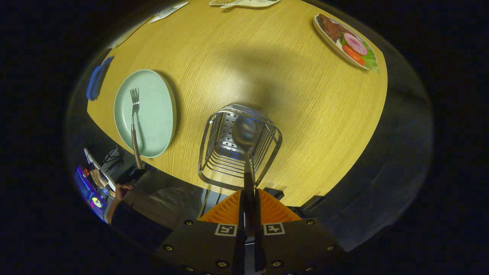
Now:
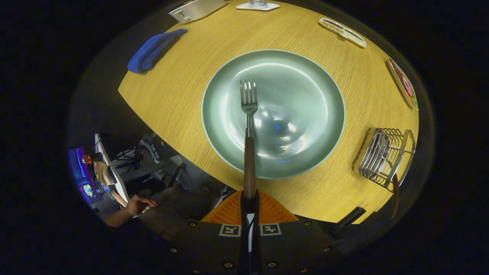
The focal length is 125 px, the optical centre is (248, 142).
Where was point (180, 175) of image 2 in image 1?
hidden
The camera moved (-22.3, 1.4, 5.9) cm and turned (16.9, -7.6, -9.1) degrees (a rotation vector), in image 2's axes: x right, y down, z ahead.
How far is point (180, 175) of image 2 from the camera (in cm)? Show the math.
Same point in image 1: hidden, so can't triangulate
Estimated depth ≈ 105.4 cm
